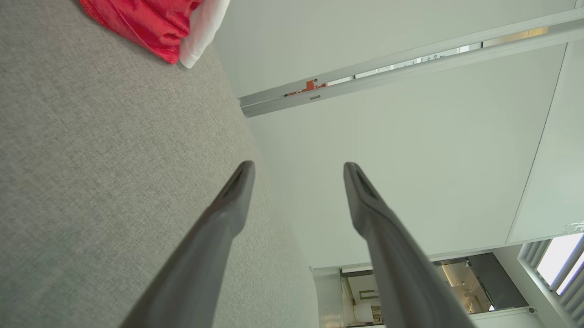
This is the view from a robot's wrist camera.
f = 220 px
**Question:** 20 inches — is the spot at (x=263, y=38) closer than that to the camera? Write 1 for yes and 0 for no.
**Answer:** 0

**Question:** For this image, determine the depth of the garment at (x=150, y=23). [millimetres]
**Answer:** 182 millimetres.

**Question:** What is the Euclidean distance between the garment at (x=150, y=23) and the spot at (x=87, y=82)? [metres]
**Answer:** 0.074 metres.

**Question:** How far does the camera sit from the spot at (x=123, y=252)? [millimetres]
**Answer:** 152 millimetres.

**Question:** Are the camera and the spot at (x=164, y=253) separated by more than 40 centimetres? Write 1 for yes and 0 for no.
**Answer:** 0

